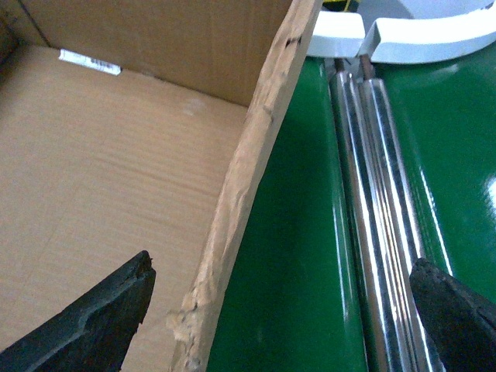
Is the separation between the small white barcode sticker at pixel (x=67, y=56) and the tool tip below 20cm? no
Check whether the shiny metal rail at pixel (x=380, y=198) sits less than 60cm away from the jaw tips. yes
